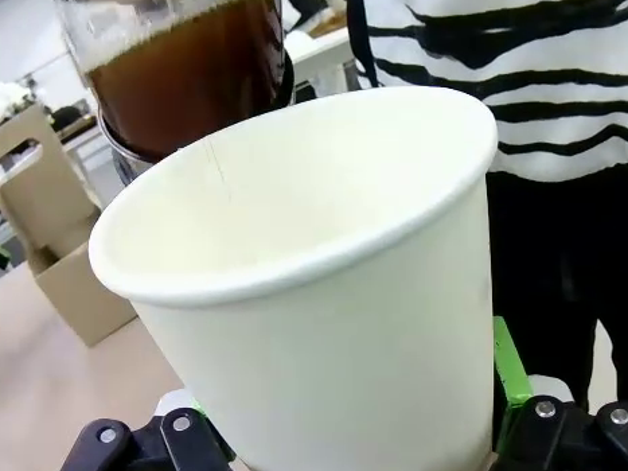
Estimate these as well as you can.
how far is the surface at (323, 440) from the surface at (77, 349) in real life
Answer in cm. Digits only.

44.7

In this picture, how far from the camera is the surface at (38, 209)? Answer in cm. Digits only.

46.4

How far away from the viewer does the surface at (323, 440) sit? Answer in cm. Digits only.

8.1

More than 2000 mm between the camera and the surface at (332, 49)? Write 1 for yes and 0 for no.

0

